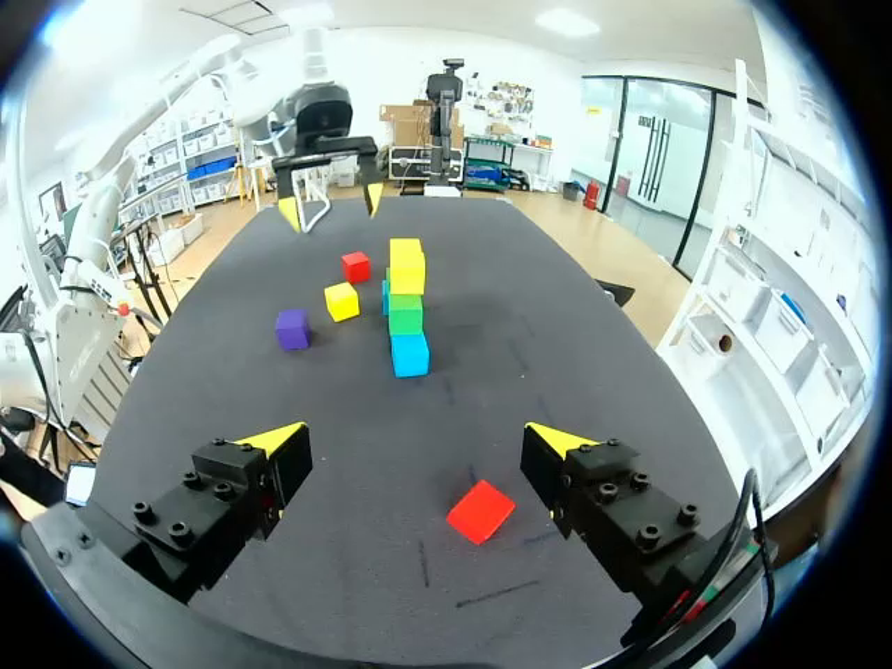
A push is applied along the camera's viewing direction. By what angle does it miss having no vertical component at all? 42 degrees
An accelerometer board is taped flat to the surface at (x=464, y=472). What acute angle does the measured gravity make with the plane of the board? 90 degrees
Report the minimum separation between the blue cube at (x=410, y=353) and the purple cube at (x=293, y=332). 0.090 m
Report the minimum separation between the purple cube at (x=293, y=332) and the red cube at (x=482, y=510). 0.212 m
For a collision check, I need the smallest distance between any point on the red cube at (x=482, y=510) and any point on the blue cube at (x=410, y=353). 0.121 m
